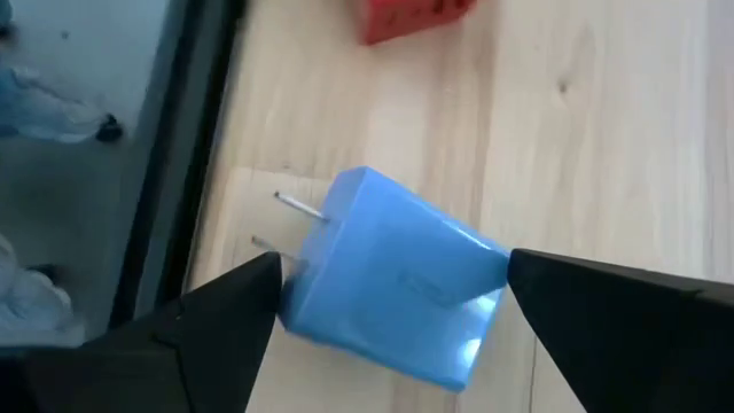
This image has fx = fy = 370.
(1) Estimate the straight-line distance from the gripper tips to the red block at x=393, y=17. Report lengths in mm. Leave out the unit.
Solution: 88
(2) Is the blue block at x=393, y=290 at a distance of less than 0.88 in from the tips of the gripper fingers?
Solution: Yes
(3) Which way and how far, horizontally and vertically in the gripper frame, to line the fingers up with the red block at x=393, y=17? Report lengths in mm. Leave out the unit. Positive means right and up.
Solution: -1, 72
